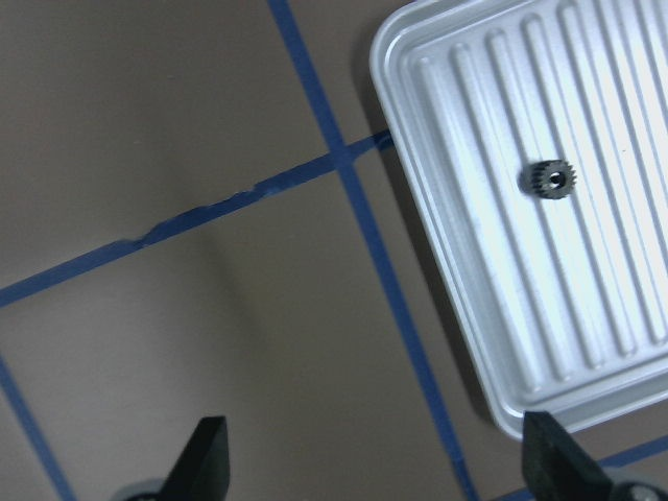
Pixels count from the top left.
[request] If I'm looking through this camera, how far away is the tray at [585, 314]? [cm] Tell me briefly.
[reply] 28.6 centimeters.
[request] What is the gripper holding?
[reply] Nothing.
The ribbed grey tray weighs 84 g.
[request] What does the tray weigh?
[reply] The tray weighs 84 g.
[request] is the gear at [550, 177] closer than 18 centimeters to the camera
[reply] no
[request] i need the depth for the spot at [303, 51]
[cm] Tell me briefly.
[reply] Around 26.4 centimeters.
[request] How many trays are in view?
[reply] There is one tray in view.
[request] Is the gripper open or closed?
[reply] It is open.
